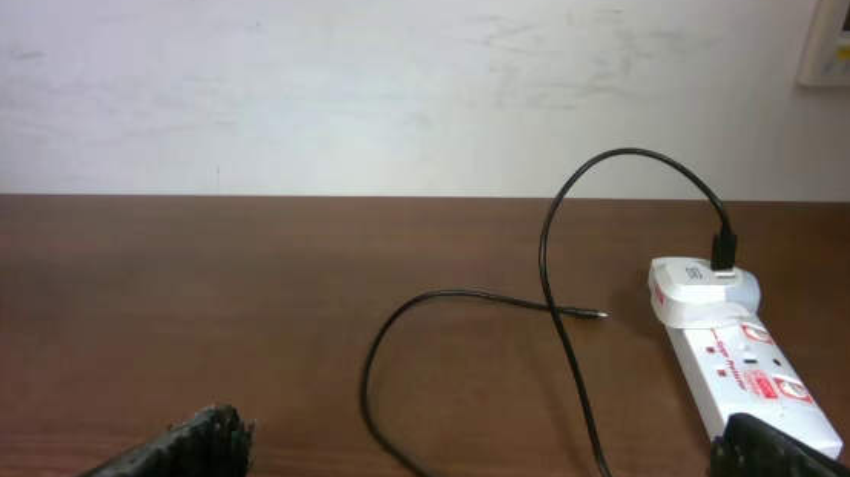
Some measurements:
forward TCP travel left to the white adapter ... 17.8cm
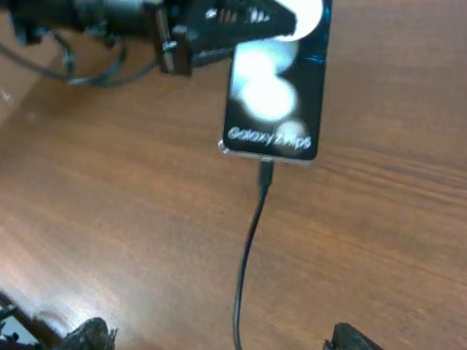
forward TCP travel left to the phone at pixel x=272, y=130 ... 19.8cm
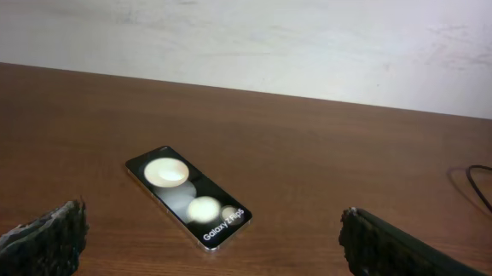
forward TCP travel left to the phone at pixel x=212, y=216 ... 15.8cm
